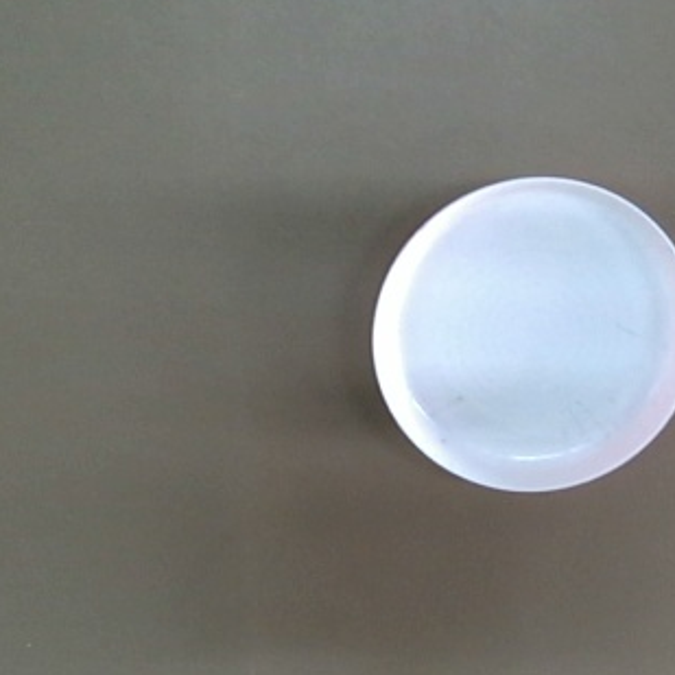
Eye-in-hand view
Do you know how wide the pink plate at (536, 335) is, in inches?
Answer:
That'd be about 7.3 in.
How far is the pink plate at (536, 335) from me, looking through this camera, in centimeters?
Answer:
It's 49.4 cm away.
